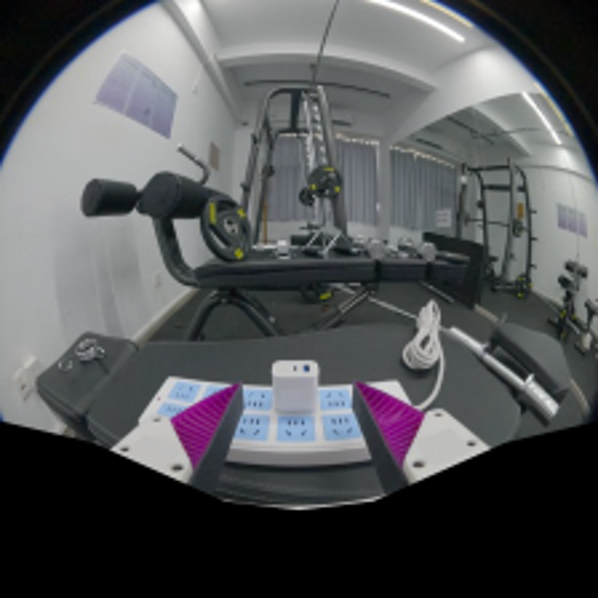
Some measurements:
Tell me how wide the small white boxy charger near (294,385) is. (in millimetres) It measures about 41 millimetres.
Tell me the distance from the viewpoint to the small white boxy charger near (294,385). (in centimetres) Roughly 21.3 centimetres from the viewpoint.
